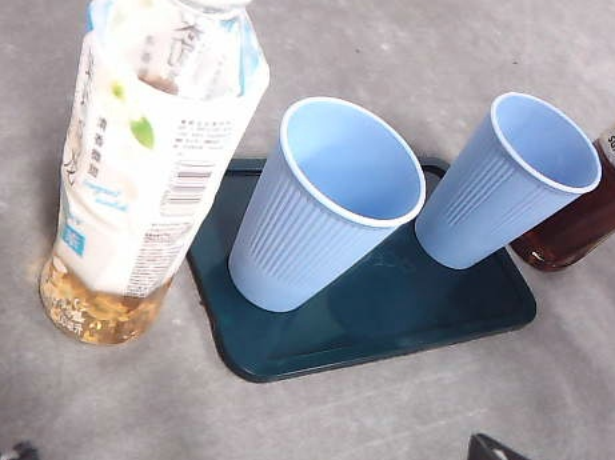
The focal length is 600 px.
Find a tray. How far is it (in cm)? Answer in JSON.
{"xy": [400, 303], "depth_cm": 43.9}
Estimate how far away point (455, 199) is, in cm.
43.4
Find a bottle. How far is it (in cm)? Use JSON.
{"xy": [172, 79], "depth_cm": 21.0}
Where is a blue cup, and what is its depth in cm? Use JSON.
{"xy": [342, 183], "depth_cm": 37.0}
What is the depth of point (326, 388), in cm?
38.3
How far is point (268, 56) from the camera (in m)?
0.521
